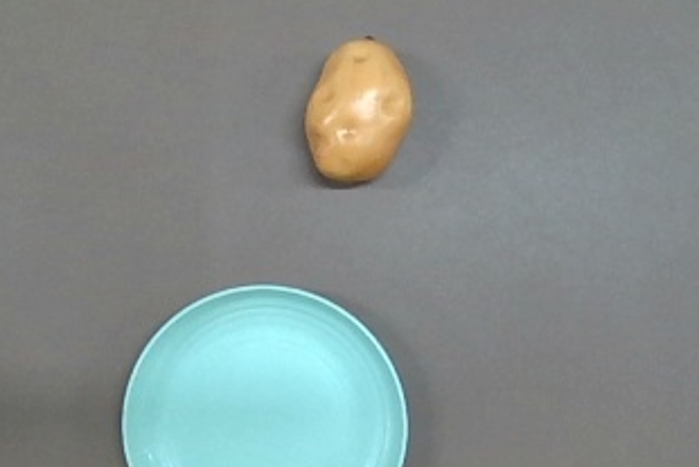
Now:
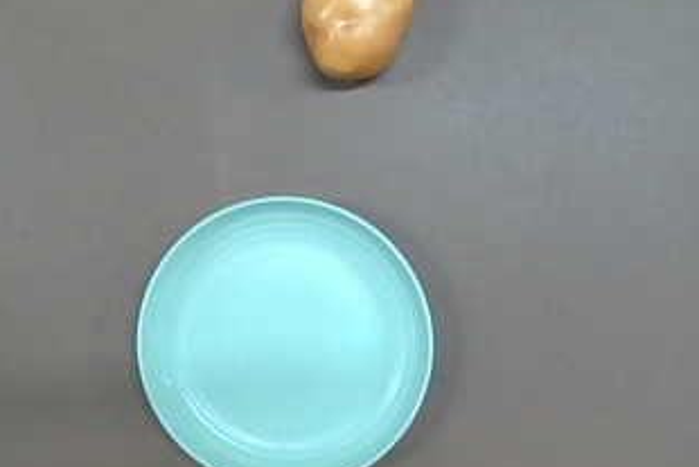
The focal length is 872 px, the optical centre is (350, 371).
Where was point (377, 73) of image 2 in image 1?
[373, 177]
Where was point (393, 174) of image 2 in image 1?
[380, 271]
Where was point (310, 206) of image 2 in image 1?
[298, 296]
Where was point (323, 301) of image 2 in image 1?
[305, 386]
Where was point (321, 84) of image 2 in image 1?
[319, 182]
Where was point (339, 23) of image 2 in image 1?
[340, 132]
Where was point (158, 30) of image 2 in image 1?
[169, 119]
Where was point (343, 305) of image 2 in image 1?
[324, 392]
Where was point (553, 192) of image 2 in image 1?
[530, 300]
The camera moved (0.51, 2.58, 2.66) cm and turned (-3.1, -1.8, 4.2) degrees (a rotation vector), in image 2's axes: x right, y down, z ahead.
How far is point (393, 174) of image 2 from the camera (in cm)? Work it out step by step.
Match in image 1: (380, 271)
Lens distortion: small
Without the rotation = (380, 271) rotated by (3.1, 1.8, -4.2) degrees = (399, 220)
Shift in y = 220 - 174 = 46 px
Pixels from centre = 220 - 371 = -151 px
Depth = (focal length × move down - pixels from centre × move ahead) / shift = (872 × 2.58 - (-151) × 2.66) / 46 = (2249.76 - (-401.66)) / 46 = 2651.42 / 46 = 57.6 cm
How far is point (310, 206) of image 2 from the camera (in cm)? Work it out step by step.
Match in image 1: (298, 296)
Lens distortion: small
Without the rotation = (298, 296) rotated by (3.1, 1.8, -4.2) degrees = (318, 251)
Shift in y = 251 - 206 = 45 px
Pixels from centre = 251 - 371 = -120 px
Depth = (focal length × move down - pixels from centre × move ahead) / shift = (872 × 2.58 - (-120) × 2.66) / 45 = (2249.76 - (-319.2)) / 45 = 2568.96 / 45 = 57.1 cm
